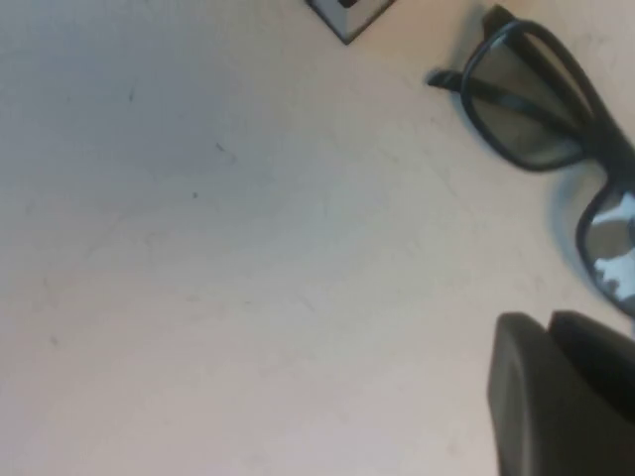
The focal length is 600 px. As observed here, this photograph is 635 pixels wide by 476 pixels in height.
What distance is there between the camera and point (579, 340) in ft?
0.334

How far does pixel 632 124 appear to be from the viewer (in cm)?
27.3

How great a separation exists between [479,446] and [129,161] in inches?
8.15

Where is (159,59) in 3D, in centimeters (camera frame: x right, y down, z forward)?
(-7.2, -8.8, 28.0)

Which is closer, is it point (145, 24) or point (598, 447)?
point (598, 447)

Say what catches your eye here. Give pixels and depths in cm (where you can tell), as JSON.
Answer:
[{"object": "pale counter", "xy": [248, 278], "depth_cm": 27.9}, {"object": "glasses", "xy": [557, 138]}]

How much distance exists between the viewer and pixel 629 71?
0.896 feet

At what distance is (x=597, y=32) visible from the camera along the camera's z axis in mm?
274

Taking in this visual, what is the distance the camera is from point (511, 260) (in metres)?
0.275

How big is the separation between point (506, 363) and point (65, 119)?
24.6cm

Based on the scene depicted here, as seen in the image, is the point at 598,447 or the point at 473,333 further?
the point at 473,333

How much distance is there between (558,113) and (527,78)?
0.068 ft

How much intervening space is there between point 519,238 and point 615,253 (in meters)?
0.041

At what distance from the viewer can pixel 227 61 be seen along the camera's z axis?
0.278 meters

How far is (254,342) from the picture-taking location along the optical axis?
278 mm

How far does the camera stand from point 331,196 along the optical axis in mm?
278

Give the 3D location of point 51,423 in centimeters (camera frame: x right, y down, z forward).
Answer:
(-12.2, 8.0, 28.1)
